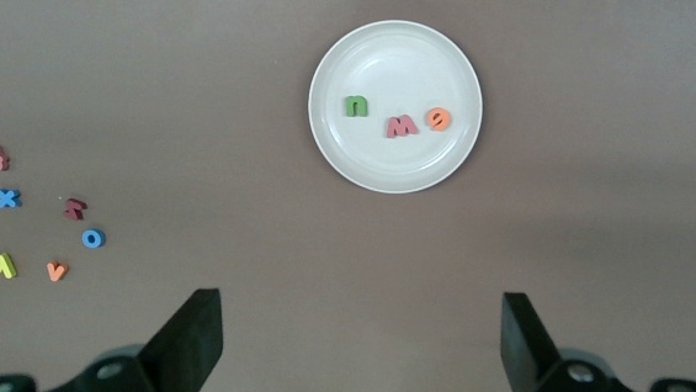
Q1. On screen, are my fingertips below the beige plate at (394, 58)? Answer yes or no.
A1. Yes

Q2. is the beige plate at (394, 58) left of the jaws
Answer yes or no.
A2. No

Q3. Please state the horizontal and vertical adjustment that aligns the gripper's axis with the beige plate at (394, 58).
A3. Right by 1.2 cm, up by 9.5 cm

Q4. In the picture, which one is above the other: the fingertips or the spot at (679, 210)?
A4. The spot at (679, 210)

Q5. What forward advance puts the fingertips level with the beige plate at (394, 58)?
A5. About 40.2 cm

